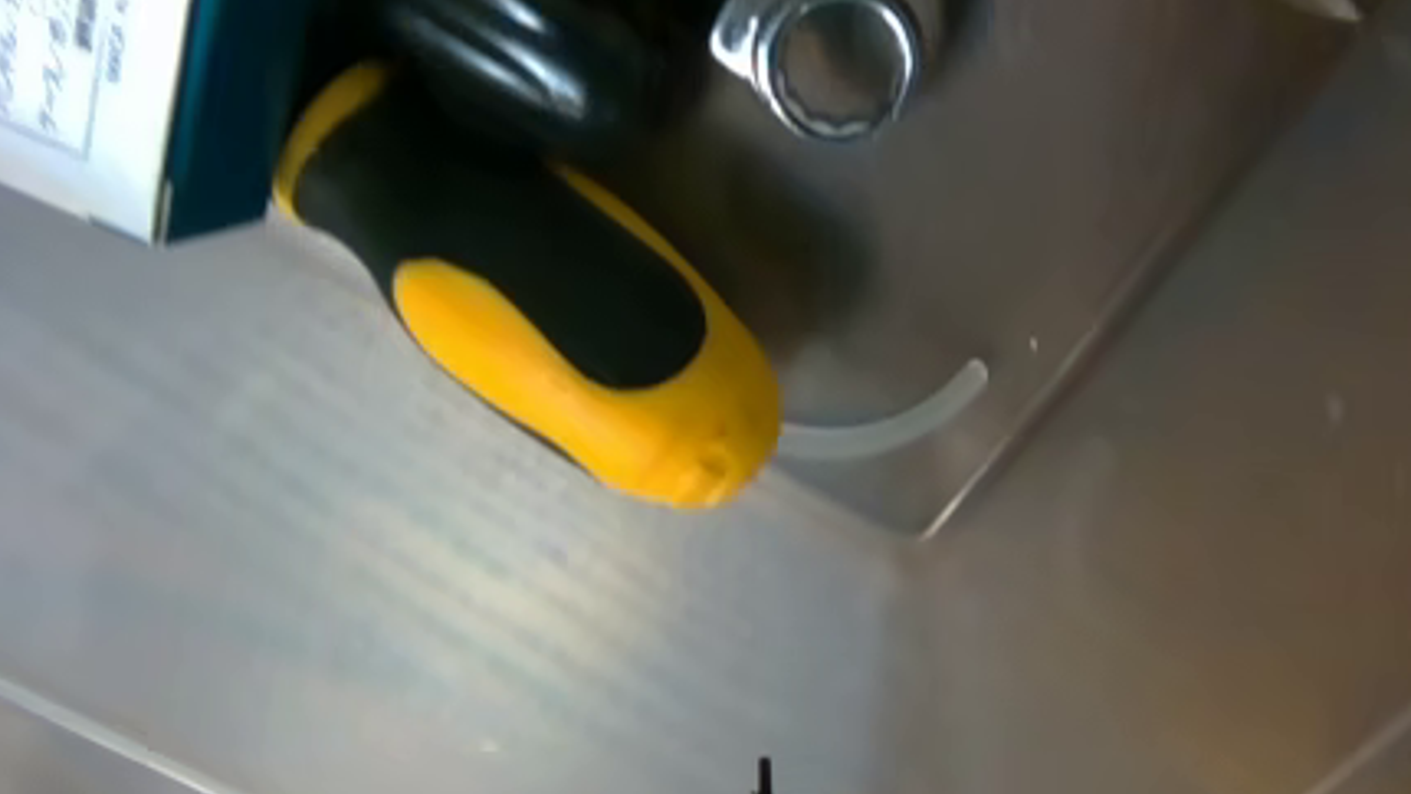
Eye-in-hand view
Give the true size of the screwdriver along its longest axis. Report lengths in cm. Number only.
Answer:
6.8
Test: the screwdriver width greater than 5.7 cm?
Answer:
No.
